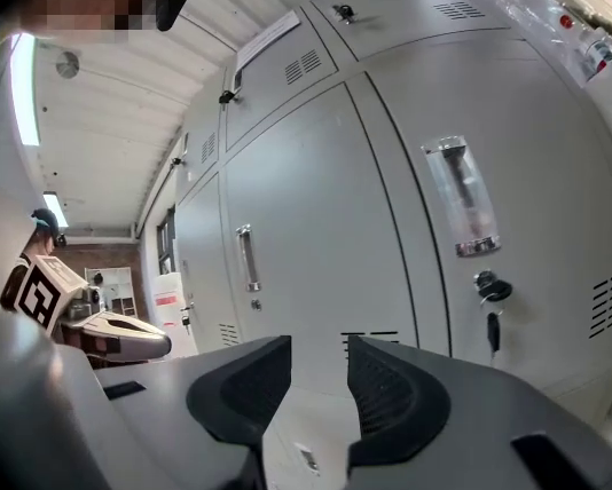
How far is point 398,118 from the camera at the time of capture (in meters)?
0.152

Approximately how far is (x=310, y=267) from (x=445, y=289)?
0.151 meters

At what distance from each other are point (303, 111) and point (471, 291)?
1.003ft

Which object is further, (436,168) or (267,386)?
(436,168)

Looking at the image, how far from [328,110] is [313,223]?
0.156 m

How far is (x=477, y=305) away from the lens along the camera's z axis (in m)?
0.112

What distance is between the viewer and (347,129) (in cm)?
18.5

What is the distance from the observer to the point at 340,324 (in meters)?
0.191

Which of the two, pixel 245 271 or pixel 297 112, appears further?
pixel 245 271

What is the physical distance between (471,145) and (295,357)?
340mm

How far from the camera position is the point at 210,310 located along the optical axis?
370 millimetres

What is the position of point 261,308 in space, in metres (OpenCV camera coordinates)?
(-0.071, 0.101, 0.266)

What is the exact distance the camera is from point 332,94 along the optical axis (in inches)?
7.68

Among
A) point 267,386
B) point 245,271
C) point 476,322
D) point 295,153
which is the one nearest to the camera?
point 267,386

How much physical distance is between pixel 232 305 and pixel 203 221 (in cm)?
20.3

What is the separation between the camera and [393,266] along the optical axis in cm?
15.9

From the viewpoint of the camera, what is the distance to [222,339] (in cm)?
34.6

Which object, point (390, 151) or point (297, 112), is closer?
point (390, 151)

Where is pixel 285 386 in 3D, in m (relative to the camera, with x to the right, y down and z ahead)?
(-0.014, 0.084, 0.086)

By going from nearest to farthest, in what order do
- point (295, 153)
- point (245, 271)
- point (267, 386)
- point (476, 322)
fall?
point (267, 386), point (476, 322), point (295, 153), point (245, 271)

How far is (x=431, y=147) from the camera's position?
0.443ft

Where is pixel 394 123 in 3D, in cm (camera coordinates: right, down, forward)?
(9.4, -13.6, 15.4)

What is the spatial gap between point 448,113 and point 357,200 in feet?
0.462
